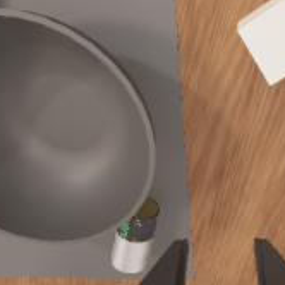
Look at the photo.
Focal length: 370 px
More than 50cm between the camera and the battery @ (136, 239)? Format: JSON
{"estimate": false}
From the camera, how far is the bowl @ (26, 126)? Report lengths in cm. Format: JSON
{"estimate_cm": 25.6}
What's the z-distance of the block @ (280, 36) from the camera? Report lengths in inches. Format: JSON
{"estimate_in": 6.6}
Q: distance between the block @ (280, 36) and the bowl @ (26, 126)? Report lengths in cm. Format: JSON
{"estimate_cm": 16.7}
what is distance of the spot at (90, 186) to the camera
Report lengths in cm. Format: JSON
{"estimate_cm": 25.2}
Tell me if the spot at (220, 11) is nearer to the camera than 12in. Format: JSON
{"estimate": true}
